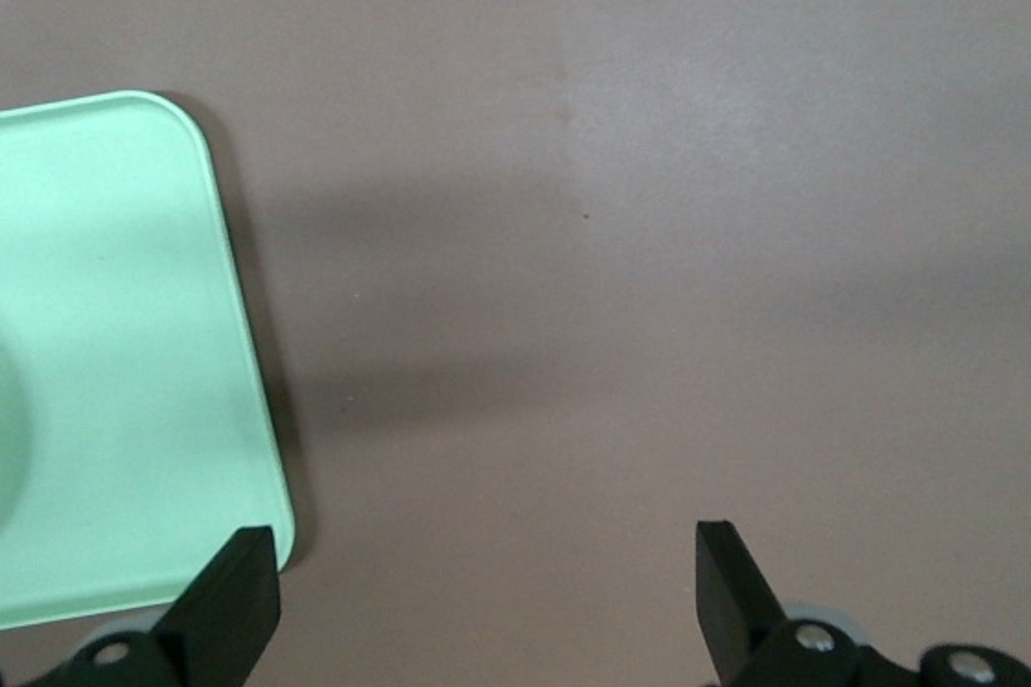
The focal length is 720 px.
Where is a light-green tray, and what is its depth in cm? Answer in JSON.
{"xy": [102, 374], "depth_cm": 36.9}
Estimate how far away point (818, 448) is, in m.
0.38
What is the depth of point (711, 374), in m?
0.37
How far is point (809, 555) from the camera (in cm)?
38.6
